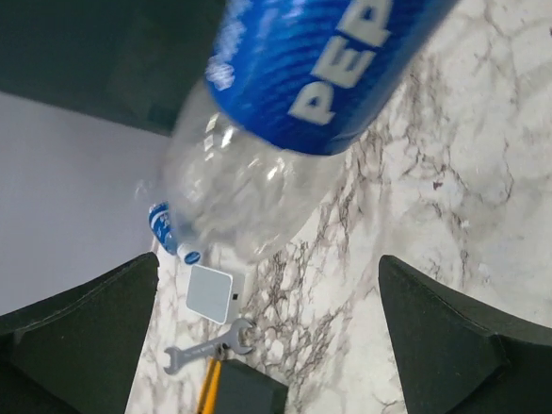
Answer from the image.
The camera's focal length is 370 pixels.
What distance is there between the spot at pixel (303, 303) and the spot at pixel (6, 403)?
[A] 18.5 cm
[B] 38.0 cm
[C] 9.0 cm
B
The spot at pixel (56, 50) is how far from the camera?
[A] 69.4 cm
[B] 251.4 cm
[C] 132.1 cm
[D] 36.5 cm
D
Out of the spot at pixel (208, 10) and the spot at pixel (303, 303), which is closer in?
[A] the spot at pixel (303, 303)
[B] the spot at pixel (208, 10)
B
What distance separates the spot at pixel (530, 12) from the spot at pixel (208, 10)?
[A] 29.0 cm
[B] 14.7 cm
A
Tell me: the spot at pixel (227, 410) or the spot at pixel (530, 12), which is nearer the camera?
[A] the spot at pixel (530, 12)
[B] the spot at pixel (227, 410)
A
Can you estimate how far the spot at pixel (56, 50) is from the spot at pixel (227, 410)?
[A] 91.3 cm
[B] 44.3 cm
[C] 188.3 cm
B
How far off is the spot at pixel (6, 403) from whoever took this picture?
[A] 4.5 cm
[B] 6.9 cm
[C] 2.9 cm
B
